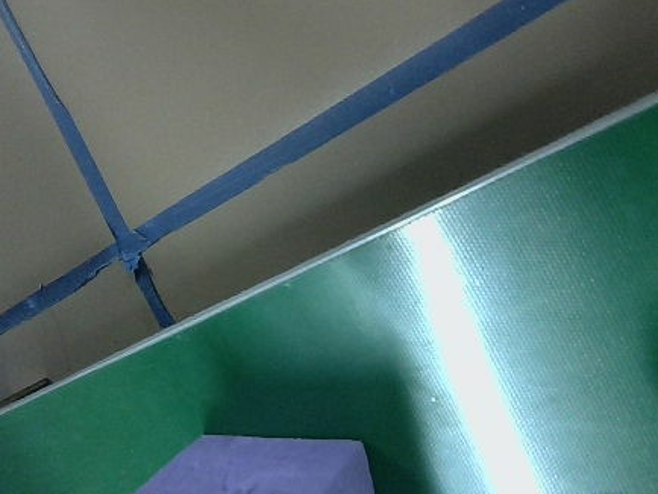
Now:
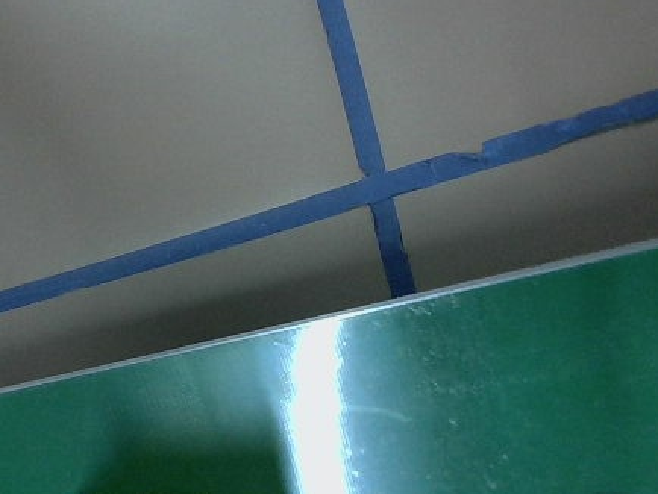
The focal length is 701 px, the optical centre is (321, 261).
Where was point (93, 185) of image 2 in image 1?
[272, 31]
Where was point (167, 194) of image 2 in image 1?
[375, 11]
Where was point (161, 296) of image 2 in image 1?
[393, 145]
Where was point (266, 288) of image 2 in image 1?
[541, 93]
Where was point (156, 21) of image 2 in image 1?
out of view
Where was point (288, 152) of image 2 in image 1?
out of view
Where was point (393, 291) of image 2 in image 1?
out of view
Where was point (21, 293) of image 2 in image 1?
[211, 191]
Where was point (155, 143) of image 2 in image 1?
out of view
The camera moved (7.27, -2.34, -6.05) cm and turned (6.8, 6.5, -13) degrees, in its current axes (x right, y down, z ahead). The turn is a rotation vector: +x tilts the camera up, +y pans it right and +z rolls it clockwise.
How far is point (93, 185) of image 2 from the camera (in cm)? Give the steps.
In image 1: (272, 31)
Lens distortion: small
Corrected for the turn = (272, 31) rotated by (-6.8, -6.5, 13) degrees = (238, 104)
Disparity in x = 238 - 93 = 145 px
Pixels from centre = 238 - 321 = -83 px
Depth = (focal length * move right - pixels from centre * move ahead) / disparity = (701 * 7.27 - (-83) * (-6.05)) / 145 = (5096.27 - 502.15) / 145 = 4594.12 / 145 = 31.7 cm
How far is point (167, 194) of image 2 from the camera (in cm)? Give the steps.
In image 1: (375, 11)
Lens distortion: small
Corrected for the turn = (375, 11) rotated by (-6.8, -6.5, 13) degrees = (339, 111)
Disparity in x = 339 - 167 = 172 px
Pixels from centre = 339 - 321 = 18 px
Depth = (focal length * move right - pixels from centre * move ahead) / disparity = (701 * 7.27 - 18 * (-6.05)) / 172 = (5096.27 - (-108.9)) / 172 = 5205.17 / 172 = 30.3 cm
